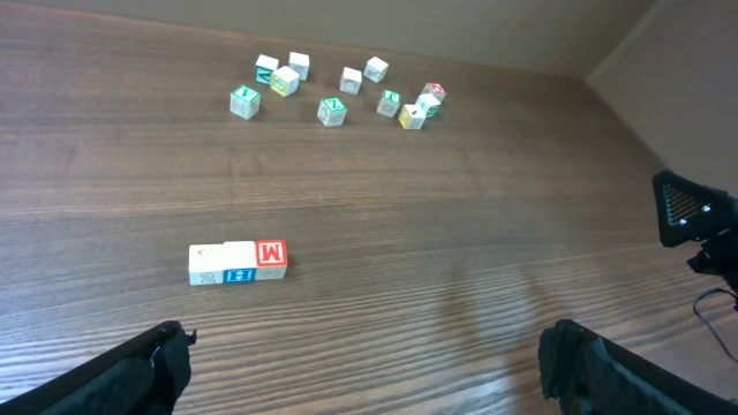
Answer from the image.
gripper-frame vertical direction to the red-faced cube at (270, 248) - down
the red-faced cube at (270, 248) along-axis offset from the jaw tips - 25.3 centimeters
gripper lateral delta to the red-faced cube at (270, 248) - 10.1 centimeters left
